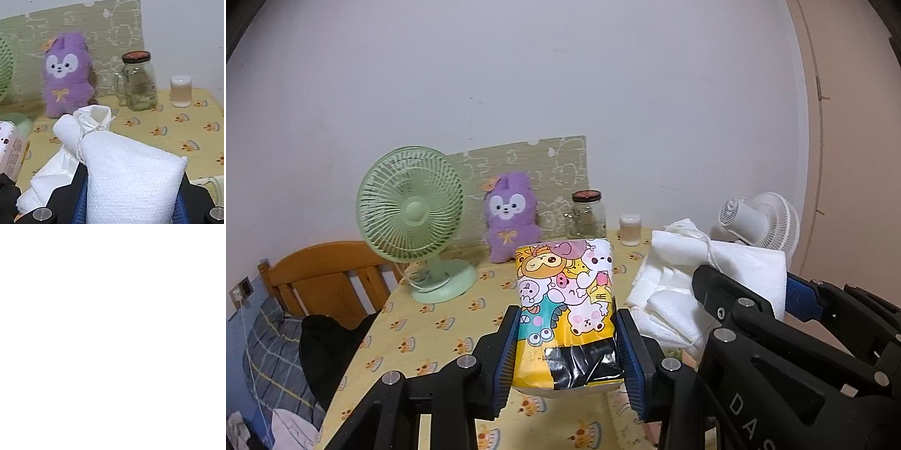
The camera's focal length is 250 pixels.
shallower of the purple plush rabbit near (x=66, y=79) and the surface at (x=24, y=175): surface at (x=24, y=175)
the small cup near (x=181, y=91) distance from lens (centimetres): 61.1
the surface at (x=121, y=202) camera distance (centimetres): 9.2
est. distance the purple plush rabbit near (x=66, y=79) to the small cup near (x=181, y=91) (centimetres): 28.8
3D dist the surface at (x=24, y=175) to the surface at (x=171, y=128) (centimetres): 32.4
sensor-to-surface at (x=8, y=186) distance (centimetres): 12.5
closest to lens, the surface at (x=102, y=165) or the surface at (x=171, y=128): surface at (x=102, y=165)
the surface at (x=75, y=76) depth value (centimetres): 62.8
